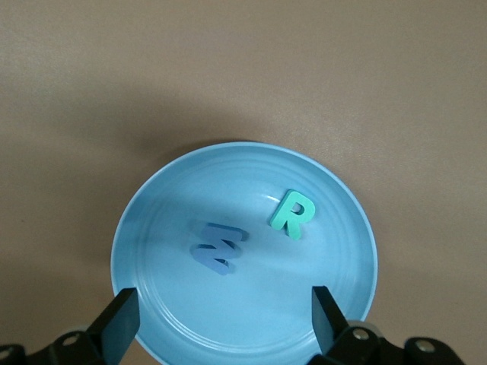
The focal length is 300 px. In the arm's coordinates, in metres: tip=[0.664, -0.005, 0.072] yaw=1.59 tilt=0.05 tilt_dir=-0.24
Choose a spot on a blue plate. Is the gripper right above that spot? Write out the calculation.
Blue plate: at (225, 302)
Spot straight below the gripper: (231, 247)
Gap right in the picture ≈ -0.006 m
Gap up in the picture ≈ -0.049 m
Picture right, in the arm's axes = (cos(yaw), sin(yaw)) = (cos(1.59), sin(1.59)) = (-0.019, 1.000)
Picture up, in the arm's axes = (-sin(yaw), cos(yaw)) = (-1.000, -0.019)
Move = gap right · picture right + gap up · picture up = -0.006 · (-0.019, 1.000) + (-0.049) · (-1.000, -0.019) = (0.049, -0.005) m
Target = tip + move = (0.664, -0.005) + (0.049, -0.005) = (0.713, -0.010) m
Length of the move = √(0.049² + (-0.005)²) = 0.049 m
Lined up (within 0.02 m)? 0.049 ≥ 0.02, so no
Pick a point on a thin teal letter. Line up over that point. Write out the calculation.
Thin teal letter: at (284, 216)
Spot straight below the gripper: (231, 247)
Gap right in the picture ≈ 0.041 m
Gap up in the picture ≈ 0.025 m
Picture right, in the arm's axes = (cos(yaw), sin(yaw)) = (cos(1.59), sin(1.59)) = (-0.019, 1.000)
Picture up, in the arm's axes = (-sin(yaw), cos(yaw)) = (-1.000, -0.019)
Move = gap right · picture right + gap up · picture up = 0.041 · (-0.019, 1.000) + 0.025 · (-1.000, -0.019) = (-0.026, 0.041) m
Target = tip + move = (0.664, -0.005) + (-0.026, 0.041) = (0.638, 0.036) m
Length of the move = √((-0.026)² + 0.041²) = 0.049 m
Lined up to begin with (within 0.02 m)? 0.049 ≥ 0.02, so no
